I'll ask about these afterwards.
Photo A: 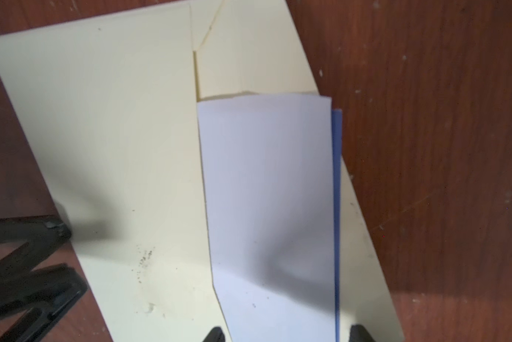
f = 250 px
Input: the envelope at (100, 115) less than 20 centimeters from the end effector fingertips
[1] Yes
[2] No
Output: [1]
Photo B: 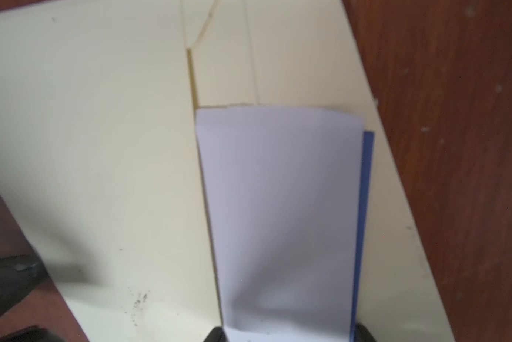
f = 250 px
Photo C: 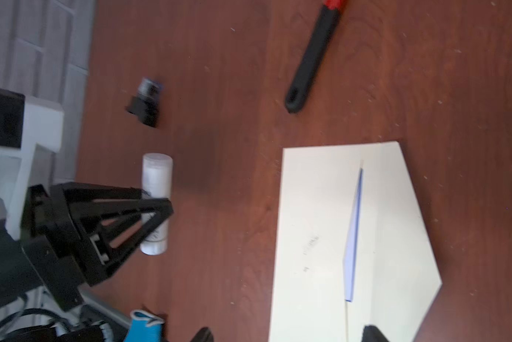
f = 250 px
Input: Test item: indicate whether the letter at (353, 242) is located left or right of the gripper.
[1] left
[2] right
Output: [2]
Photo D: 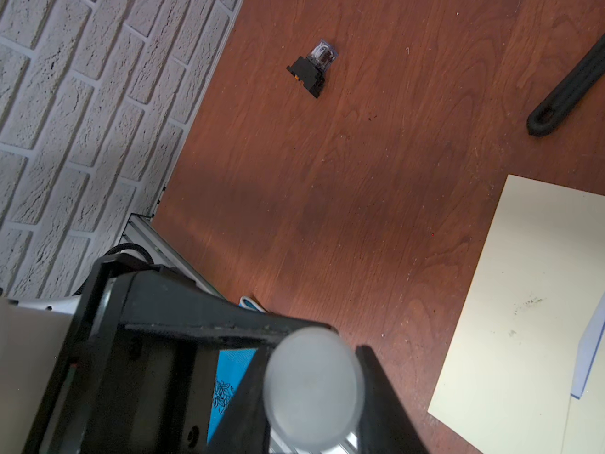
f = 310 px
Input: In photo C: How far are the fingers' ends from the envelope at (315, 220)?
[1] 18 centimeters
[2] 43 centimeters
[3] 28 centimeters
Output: [1]
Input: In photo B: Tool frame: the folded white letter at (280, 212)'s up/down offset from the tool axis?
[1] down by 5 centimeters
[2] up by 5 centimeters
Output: [2]
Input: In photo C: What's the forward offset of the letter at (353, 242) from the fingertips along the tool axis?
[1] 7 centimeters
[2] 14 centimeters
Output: [2]
